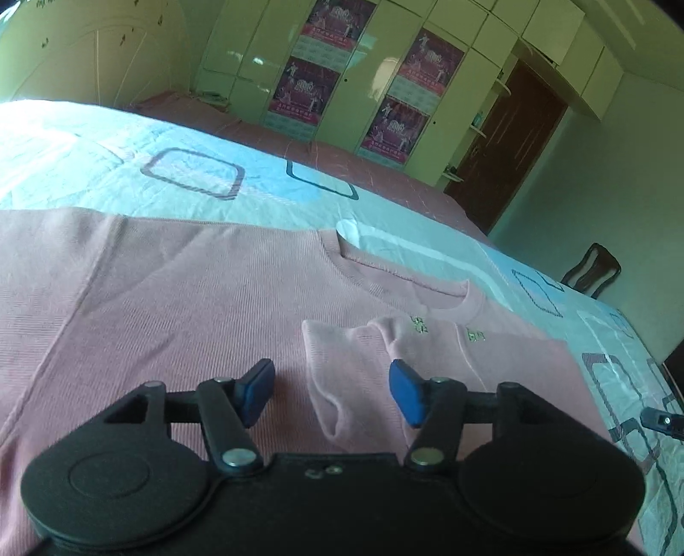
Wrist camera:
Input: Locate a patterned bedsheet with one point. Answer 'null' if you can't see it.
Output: (179, 141)
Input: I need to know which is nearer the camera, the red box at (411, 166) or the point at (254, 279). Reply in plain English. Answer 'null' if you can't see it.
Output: null
